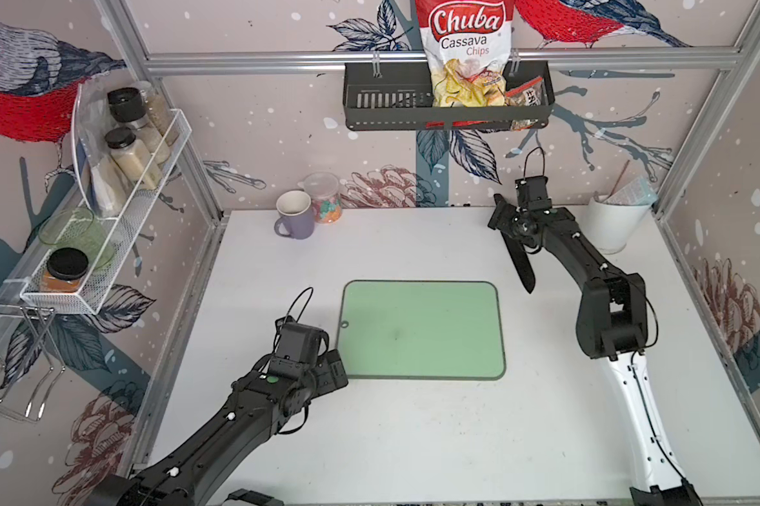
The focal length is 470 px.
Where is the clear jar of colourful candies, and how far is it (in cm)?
(323, 191), 115.1 cm
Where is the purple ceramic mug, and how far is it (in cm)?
(295, 207), 113.6 cm
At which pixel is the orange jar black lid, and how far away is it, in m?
(64, 269), 0.602 m
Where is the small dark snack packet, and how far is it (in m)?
(532, 93), 0.870 m
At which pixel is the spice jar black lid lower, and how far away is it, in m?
(126, 150), 0.768 m
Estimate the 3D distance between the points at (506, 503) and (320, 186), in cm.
79.2
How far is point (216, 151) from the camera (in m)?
1.130
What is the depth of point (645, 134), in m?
1.134
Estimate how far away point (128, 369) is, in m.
0.915
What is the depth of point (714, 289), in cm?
106.3
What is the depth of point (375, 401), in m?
0.904
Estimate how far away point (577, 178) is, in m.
1.230
